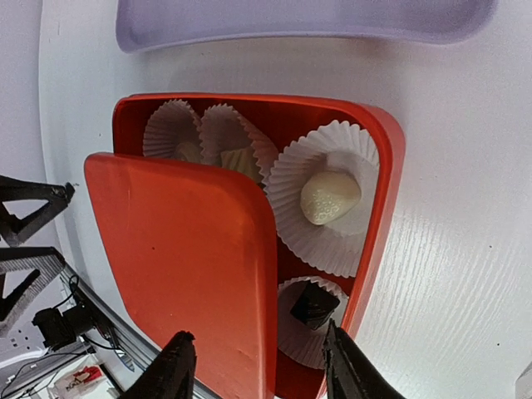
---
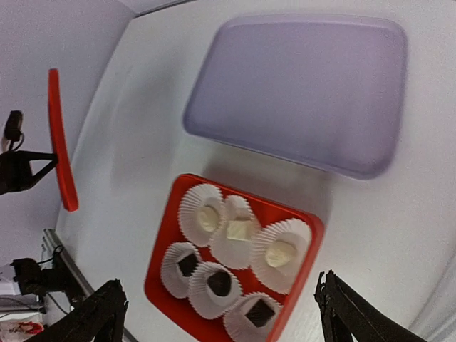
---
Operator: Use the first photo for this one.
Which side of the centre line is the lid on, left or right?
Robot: left
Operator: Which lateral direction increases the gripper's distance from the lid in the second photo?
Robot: left
